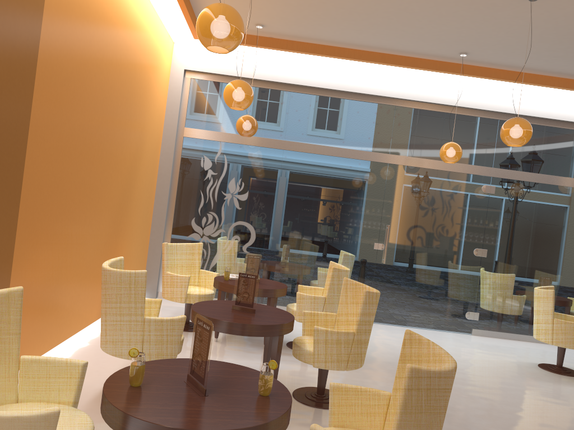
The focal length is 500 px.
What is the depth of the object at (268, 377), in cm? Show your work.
Opposite edges: (271, 359), (262, 395)
True span ≈ 17.7 cm
Apparent span = √((271 − 262)² + (395 − 359)²) = 37 px
Depth = focal length × true span ÷ apparent span = 500 × 17.7 ÷ 37 = 239.2 cm
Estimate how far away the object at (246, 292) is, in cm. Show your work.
Opposite edges: (248, 273), (243, 311)
True span ≈ 32.1 cm
Apparent span = √((248 − 243)² + (311 − 273)²) = 38 px
Depth = focal length × true span ÷ apparent span = 500 × 32.1 ÷ 38 = 422.4 cm
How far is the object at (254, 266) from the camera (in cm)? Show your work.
Opposite edges: (261, 254), (258, 279)
True span ≈ 30.1 cm
Apparent span = √((261 − 258)² + (279 − 254)²) = 25 px
Depth = focal length × true span ÷ apparent span = 500 × 30.1 ÷ 25 = 602.0 cm
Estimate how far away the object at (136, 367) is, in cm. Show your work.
Opposite edges: (135, 347), (136, 386)
True span ≈ 17.8 cm
Apparent span = √((136 − 135)² + (386 − 347)²) = 39 px
Depth = focal length × true span ÷ apparent span = 500 × 17.8 ÷ 39 = 228.2 cm
